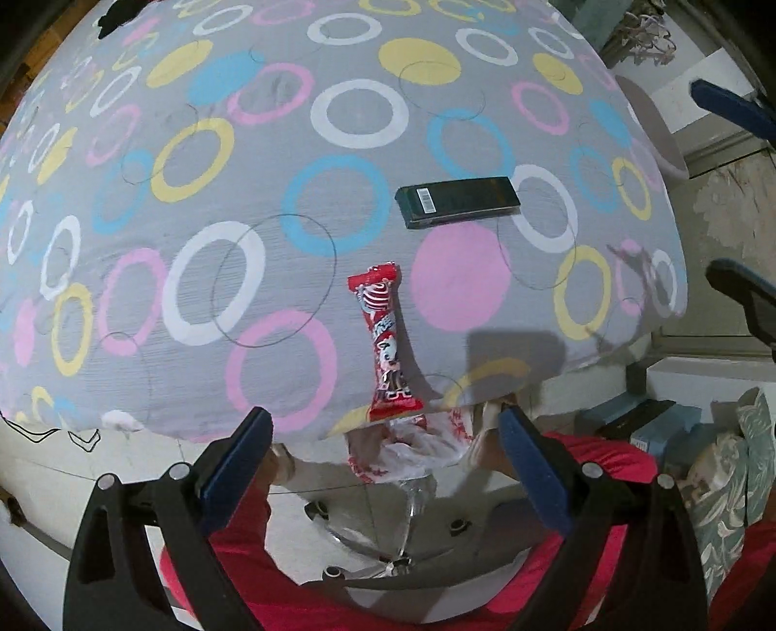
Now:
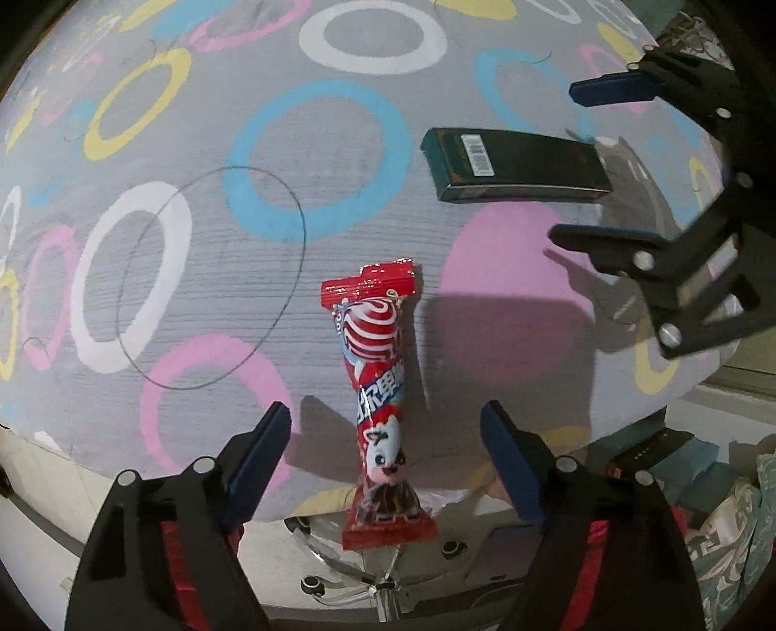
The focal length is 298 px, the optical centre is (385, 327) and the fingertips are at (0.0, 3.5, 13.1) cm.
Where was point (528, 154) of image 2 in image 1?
[458, 193]
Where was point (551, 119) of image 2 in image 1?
[481, 159]
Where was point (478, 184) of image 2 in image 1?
[427, 217]
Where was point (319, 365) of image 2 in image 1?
[350, 321]
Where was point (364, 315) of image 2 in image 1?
[372, 289]
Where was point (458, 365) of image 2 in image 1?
[426, 318]
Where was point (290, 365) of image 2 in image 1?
[333, 323]
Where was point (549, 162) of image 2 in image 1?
[473, 196]
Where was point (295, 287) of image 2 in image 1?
[333, 281]
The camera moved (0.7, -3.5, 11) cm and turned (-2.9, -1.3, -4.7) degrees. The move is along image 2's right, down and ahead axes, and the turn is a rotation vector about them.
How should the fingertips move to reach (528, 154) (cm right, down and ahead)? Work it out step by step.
Same point in image 1: (458, 193)
Lens distortion: too large to triangulate
Estimated depth ≈ 12.4 cm
Right of the camera ≈ 7.5 cm
Down from the camera ≈ -9.1 cm
Offset = (right, down, depth) - fingertips = (7.5, -9.1, 12.4) - (0.0, 3.5, 13.1) = (7.5, -12.6, -0.7) cm
Between the fingers? no
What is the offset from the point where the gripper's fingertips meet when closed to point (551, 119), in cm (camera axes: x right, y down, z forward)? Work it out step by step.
Same point in image 1: (481, 159)
Lens distortion: too large to triangulate
Estimated depth ≈ 14.3 cm
Right of the camera ≈ 11.4 cm
Down from the camera ≈ -14.2 cm
Offset = (right, down, depth) - fingertips = (11.4, -14.2, 14.3) - (0.0, 3.5, 13.1) = (11.4, -17.7, 1.2) cm
Between the fingers? no
